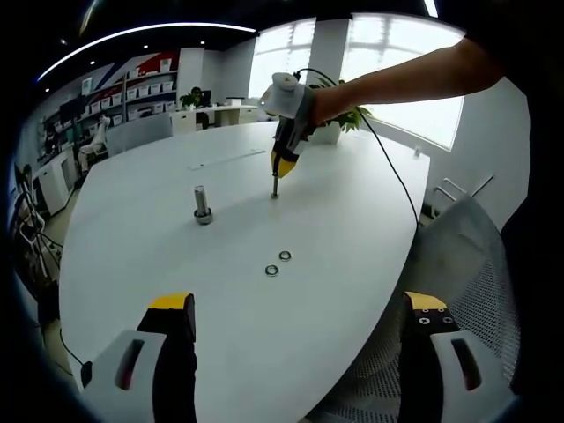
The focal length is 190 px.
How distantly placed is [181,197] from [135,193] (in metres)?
0.167

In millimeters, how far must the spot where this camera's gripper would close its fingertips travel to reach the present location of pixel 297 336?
97

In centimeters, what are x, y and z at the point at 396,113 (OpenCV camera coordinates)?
(143.3, -141.6, 200.7)

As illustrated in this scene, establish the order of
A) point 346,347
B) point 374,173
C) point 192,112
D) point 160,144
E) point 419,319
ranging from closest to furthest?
point 419,319, point 346,347, point 374,173, point 160,144, point 192,112

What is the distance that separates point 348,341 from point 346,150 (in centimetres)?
87.6

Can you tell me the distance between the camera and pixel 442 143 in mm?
1737

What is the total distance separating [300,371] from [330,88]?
1.347 feet

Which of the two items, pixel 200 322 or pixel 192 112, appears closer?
pixel 200 322

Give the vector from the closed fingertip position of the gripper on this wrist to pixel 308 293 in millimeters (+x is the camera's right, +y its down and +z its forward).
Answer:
(18, 42, 112)

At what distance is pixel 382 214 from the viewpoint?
0.410 meters

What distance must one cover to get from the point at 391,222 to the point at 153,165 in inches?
29.91

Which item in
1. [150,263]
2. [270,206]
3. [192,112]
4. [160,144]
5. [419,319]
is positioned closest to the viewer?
[419,319]

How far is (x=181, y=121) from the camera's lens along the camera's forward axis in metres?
1.921

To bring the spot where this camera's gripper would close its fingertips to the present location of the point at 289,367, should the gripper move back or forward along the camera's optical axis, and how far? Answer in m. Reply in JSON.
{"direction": "forward", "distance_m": 0.029}

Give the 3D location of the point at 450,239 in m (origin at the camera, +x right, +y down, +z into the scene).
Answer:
(0.304, 0.045, 0.261)

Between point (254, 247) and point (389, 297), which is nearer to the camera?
point (389, 297)

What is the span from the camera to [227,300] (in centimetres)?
20.3

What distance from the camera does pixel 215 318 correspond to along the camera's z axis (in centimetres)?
17.9

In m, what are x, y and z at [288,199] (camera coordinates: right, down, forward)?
(-0.008, -0.036, 0.411)

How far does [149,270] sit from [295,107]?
0.337 m

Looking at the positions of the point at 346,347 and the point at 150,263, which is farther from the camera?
the point at 150,263

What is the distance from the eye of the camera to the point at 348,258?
28.5 cm

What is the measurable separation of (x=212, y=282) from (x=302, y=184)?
13.31 inches

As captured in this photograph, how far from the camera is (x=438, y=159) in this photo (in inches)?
72.57

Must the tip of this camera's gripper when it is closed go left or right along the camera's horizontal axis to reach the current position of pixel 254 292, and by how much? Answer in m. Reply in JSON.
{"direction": "left", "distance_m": 0.052}

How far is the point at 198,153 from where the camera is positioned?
0.618 meters

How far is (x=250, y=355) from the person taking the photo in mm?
151
